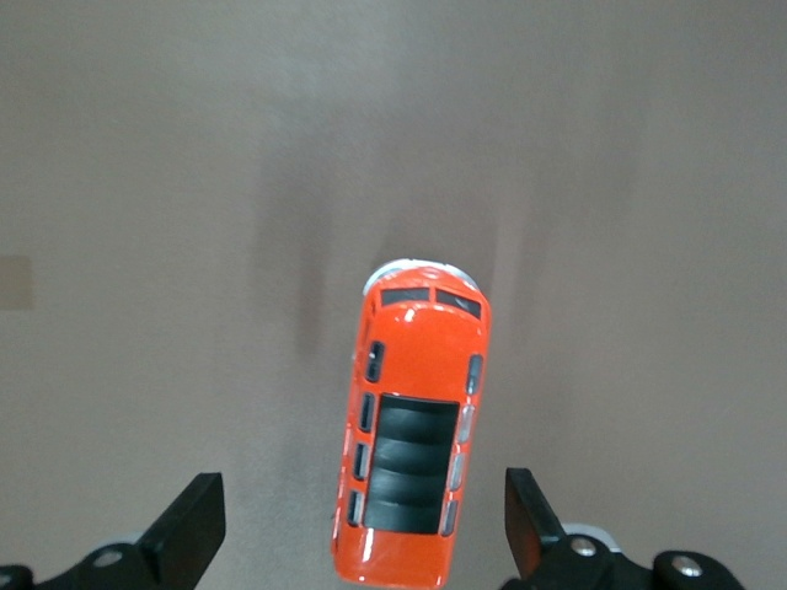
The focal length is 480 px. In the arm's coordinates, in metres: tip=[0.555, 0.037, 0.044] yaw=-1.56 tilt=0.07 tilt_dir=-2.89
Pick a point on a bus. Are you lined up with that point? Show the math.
Bus: at (416, 430)
Going straight down, the gripper lands at: (367, 480)
Error right in the picture: about 0.017 m
Error up in the picture: about 0.021 m
Picture right, in the arm's axes = (cos(yaw), sin(yaw)) = (cos(-1.56), sin(-1.56)) = (0.011, -1.000)
Picture up, in the arm's axes = (-sin(yaw), cos(yaw)) = (1.000, 0.011)
Move = error right * picture right + error up * picture up = 0.017 * (0.011, -1.000) + 0.021 * (1.000, 0.011) = (0.021, -0.017) m
Goal = tip + move = (0.555, 0.037) + (0.021, -0.017) = (0.576, 0.020) m
Length of the move = sqrt(0.021^2 + (-0.017)^2) = 0.027 m
Lined up (within 0.02 m)? 0.027 >= 0.02, so no
